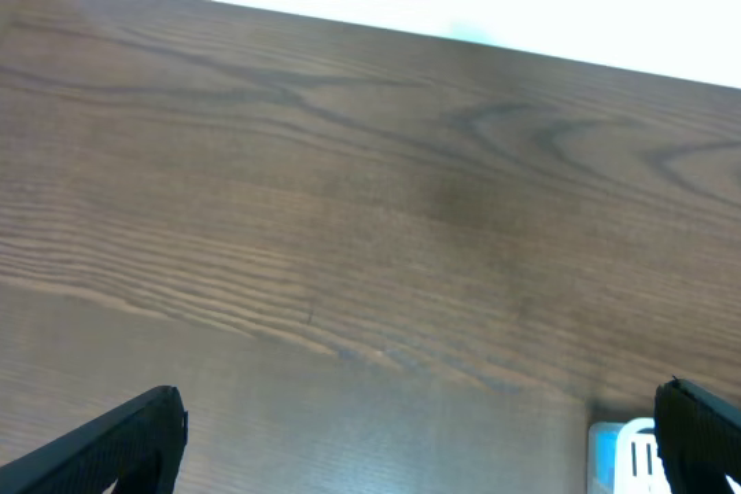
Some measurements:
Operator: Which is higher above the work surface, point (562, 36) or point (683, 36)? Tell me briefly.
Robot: Point (683, 36) is higher.
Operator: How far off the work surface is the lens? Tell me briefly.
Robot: The camera is at 40.8 centimeters.
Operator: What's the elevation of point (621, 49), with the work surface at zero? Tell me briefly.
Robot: Its height is 3.7 centimeters.
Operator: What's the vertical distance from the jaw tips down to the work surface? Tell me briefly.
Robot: I'd estimate 30.8 centimeters.
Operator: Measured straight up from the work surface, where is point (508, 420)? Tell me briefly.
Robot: It's 0.0 centimeters up.
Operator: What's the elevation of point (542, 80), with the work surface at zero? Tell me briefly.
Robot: Its height is 0.0 centimeters.
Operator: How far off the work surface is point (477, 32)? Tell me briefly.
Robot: Its height is 1.8 centimeters.
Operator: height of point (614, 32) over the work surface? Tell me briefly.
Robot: It's 5.8 centimeters up.
